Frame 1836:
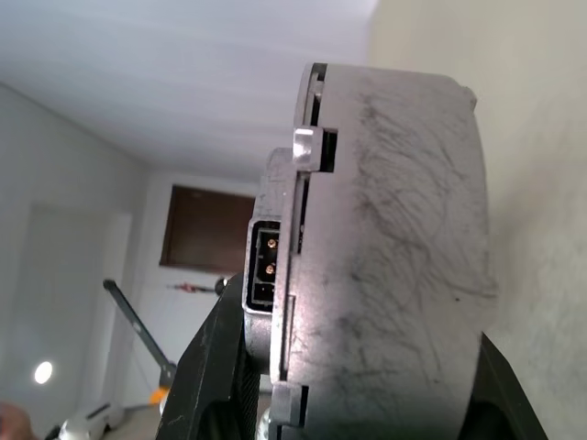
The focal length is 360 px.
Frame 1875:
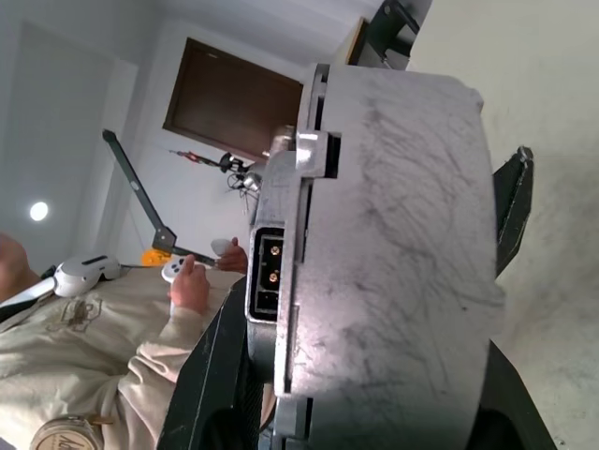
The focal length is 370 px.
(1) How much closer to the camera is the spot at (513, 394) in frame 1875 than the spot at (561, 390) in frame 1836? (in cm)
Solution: 9.8 cm
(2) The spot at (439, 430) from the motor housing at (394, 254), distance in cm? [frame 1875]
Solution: 2.8 cm
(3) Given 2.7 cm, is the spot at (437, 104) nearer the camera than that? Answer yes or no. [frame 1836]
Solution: No
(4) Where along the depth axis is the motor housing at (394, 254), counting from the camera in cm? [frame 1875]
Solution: 5.7 cm
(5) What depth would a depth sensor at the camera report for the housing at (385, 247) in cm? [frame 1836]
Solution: 5.6 cm
